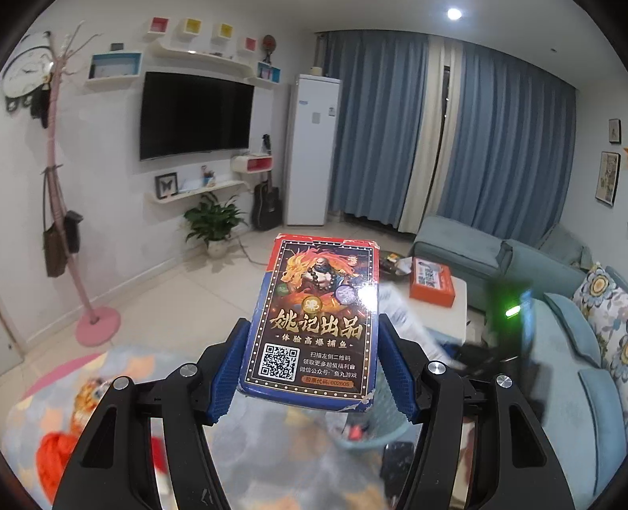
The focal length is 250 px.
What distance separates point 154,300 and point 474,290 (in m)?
2.257

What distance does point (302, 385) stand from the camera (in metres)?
0.088

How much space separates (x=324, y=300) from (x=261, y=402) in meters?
0.228

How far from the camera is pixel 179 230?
1.748 meters

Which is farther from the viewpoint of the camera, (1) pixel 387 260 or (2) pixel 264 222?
(2) pixel 264 222

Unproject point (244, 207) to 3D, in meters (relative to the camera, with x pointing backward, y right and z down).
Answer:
(-2.356, -0.693, -0.480)

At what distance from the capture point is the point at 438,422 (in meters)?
0.050

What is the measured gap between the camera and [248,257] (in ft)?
6.702

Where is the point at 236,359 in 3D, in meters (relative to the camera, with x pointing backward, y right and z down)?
(-0.090, -0.032, 0.042)

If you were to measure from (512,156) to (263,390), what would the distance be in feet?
9.315

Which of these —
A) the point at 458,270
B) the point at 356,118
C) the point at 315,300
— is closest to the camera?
the point at 315,300

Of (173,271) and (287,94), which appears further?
(287,94)

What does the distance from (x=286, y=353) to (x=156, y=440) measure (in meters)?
0.249

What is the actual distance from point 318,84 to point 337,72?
56.2cm

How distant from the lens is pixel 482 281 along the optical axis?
1.443m

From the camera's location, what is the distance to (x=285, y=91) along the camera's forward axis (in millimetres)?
2243

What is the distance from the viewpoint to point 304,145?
233.6 cm

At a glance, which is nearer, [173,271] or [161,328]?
[161,328]

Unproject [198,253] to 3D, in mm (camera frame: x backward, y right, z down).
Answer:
(-1965, -1007, -14)

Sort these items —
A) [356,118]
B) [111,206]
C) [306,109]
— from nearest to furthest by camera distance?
[111,206] < [306,109] < [356,118]

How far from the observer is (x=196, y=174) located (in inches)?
68.47

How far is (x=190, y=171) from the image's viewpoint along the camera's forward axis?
1682mm

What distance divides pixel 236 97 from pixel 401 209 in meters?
2.037
